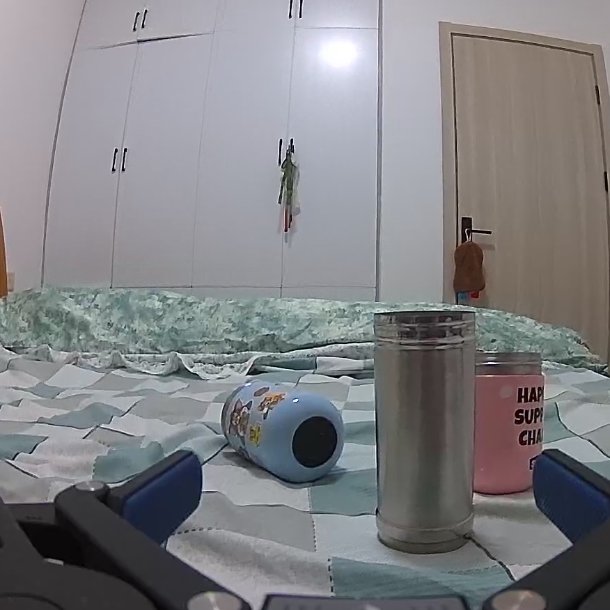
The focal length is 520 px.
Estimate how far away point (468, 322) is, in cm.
30.9
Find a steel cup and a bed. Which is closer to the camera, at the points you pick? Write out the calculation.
Steel cup: at (425, 429), depth ≈ 29.6 cm
Bed: at (24, 440), depth ≈ 42.8 cm
Compare the depths: 29.6 < 42.8
Closer to the camera: steel cup
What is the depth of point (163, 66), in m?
2.31
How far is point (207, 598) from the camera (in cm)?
6.2
